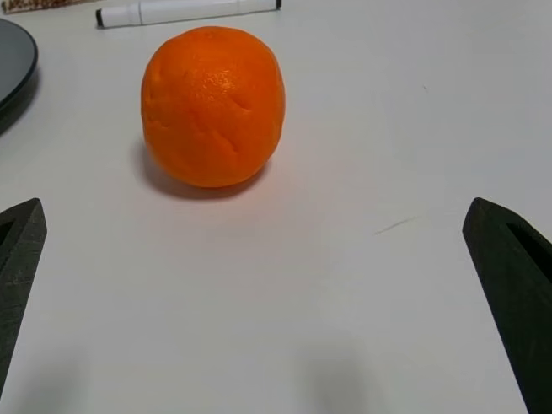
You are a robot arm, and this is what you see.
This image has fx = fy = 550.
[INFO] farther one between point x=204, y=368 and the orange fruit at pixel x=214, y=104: orange fruit at pixel x=214, y=104
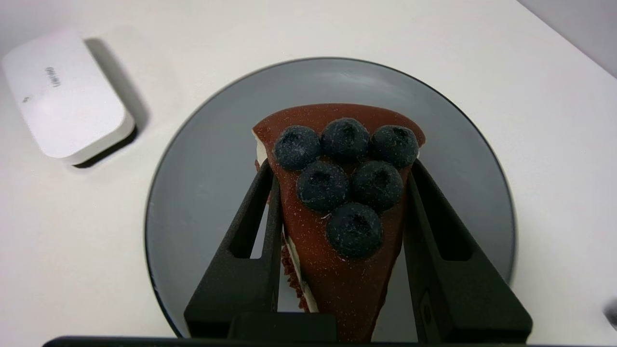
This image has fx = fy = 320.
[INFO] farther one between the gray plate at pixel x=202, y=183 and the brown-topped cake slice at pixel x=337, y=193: gray plate
